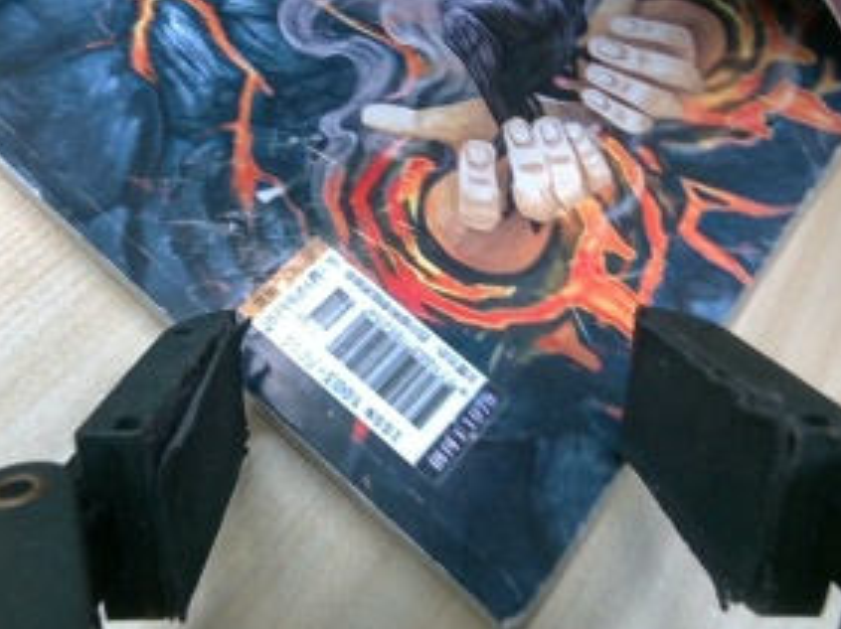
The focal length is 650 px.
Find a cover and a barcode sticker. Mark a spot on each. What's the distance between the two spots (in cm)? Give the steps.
Cover: at (457, 111), depth ≈ 13.7 cm
Barcode sticker: at (404, 383), depth ≈ 11.3 cm
Gap in the image plane ≈ 5.6 cm
Depth gap = 13.7 - 11.3 = 2.4 cm
Total distance = sqrt(gap in the image plane^2 + depth gap^2) = sqrt(5.6^2 + 2.4^2) = 6.1 cm
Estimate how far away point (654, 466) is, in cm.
8.7
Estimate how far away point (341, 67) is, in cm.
13.9
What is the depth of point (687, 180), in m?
0.14
